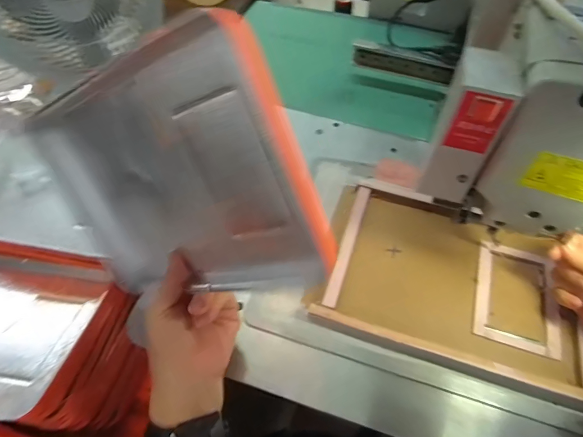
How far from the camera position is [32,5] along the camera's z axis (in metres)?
0.477

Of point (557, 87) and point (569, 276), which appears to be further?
point (569, 276)

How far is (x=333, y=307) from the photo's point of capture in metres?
0.404

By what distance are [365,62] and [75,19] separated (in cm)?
41.2

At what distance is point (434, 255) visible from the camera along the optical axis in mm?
446

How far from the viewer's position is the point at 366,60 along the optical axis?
613 millimetres

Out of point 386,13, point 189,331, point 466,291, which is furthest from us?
point 386,13

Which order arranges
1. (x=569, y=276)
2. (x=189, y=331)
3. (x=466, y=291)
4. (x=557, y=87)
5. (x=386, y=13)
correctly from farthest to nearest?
(x=386, y=13), (x=466, y=291), (x=569, y=276), (x=189, y=331), (x=557, y=87)

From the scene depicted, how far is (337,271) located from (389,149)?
0.223m

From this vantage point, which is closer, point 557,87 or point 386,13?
point 557,87

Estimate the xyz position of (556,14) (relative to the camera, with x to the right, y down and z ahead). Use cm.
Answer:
(19.5, -14.9, 26.1)

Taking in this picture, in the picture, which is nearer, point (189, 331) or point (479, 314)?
point (189, 331)

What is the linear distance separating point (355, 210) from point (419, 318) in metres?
0.152

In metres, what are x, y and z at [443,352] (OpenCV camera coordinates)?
(0.157, 0.138, 0.376)

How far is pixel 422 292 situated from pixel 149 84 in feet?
1.116

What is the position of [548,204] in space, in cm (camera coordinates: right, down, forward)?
(21.8, -1.2, 30.3)

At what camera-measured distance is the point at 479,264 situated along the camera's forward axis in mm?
433

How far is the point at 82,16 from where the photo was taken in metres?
0.516

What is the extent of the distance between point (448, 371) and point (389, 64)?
0.465 meters

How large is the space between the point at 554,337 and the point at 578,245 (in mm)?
103

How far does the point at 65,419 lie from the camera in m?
0.460

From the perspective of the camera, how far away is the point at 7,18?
0.476 meters

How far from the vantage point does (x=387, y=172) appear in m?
0.508
